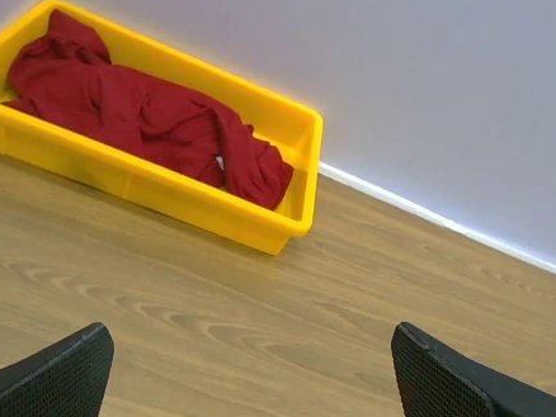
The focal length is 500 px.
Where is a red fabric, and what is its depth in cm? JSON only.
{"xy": [65, 77], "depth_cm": 55.0}
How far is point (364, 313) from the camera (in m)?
0.549
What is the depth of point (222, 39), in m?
0.618
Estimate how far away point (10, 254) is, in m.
0.431
